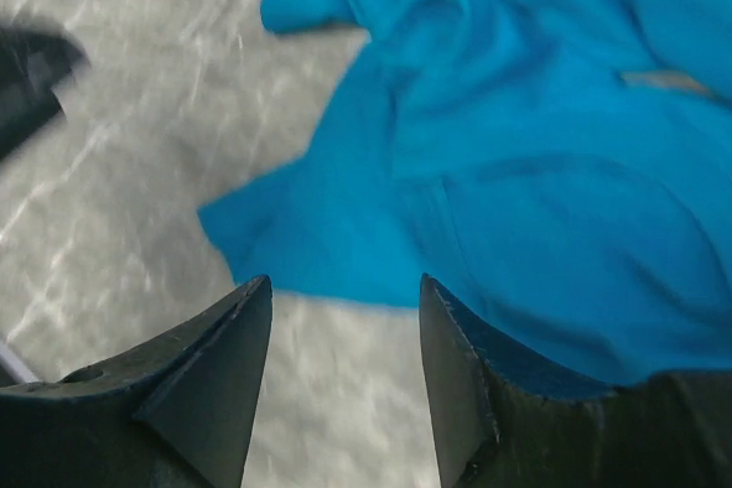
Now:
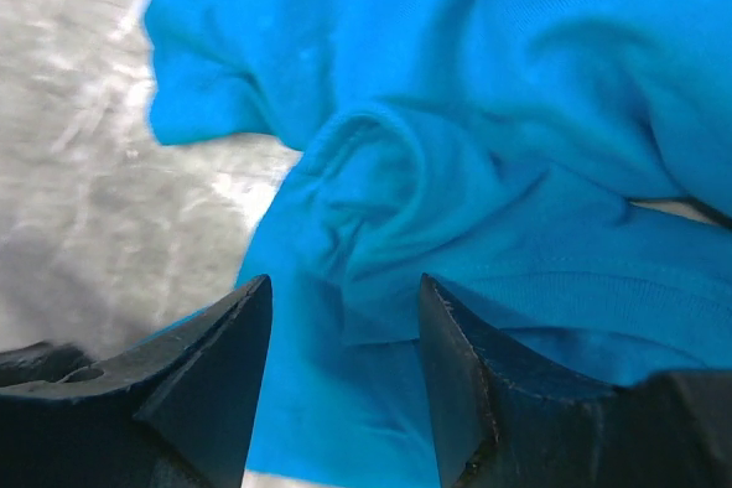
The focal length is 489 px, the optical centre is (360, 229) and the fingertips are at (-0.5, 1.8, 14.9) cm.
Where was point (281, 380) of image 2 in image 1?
[338, 217]
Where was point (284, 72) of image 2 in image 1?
out of view
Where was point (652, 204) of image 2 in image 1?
[635, 74]
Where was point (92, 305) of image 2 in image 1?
[193, 162]
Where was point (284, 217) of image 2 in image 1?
[357, 83]
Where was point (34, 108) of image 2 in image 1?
[166, 5]
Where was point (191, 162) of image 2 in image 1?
[287, 46]
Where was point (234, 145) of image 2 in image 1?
[322, 33]
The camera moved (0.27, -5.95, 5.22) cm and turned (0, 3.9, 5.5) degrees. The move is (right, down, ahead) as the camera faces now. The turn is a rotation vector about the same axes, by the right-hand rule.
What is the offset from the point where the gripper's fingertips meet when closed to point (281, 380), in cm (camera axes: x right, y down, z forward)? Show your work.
Same point in image 1: (338, 217)
Lens distortion: small
Corrected for the turn = (338, 217) rotated by (0, -3.9, -5.5) degrees = (303, 221)
Shift in y = 221 - 380 = -159 px
Pixels from centre = 221 - 229 = -8 px
Depth = (focal length * move down - pixels from centre * move ahead) / shift = (489 * (-5.95) - (-8) * 5.22) / (-159) = (-2909.55 - (-41.76)) / (-159) = -2867.79 / (-159) = 18.0 cm
Right of the camera = (x - centre x) * depth / focal length = (281 - 360) * 18.0 / 489 = -2.9 cm
Down from the camera = (y - centre y) * depth / focal length = (380 - 229) * 18.0 / 489 = 5.6 cm
Offset = (right, down, depth) - fingertips = (-2.9, 5.6, 18.0) - (-0.5, 1.8, 14.9) = (-2.4, 3.8, 3.1) cm
Would closing now pinch that exact spot? no
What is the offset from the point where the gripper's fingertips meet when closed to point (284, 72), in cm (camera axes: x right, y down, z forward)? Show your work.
Same point in image 1: out of view, so can't triangulate
Depth ~ 14.6 cm
Right of the camera = (x - centre x) * depth / focal length = (284 - 360) * 14.6 / 489 = -2.3 cm
Down from the camera = (y - centre y) * depth / focal length = (72 - 229) * 14.6 / 489 = -4.7 cm
Offset = (right, down, depth) - fingertips = (-2.3, -4.7, 14.6) - (-0.5, 1.8, 14.9) = (-1.8, -6.5, -0.3) cm
Would closing now pinch that exact spot? no
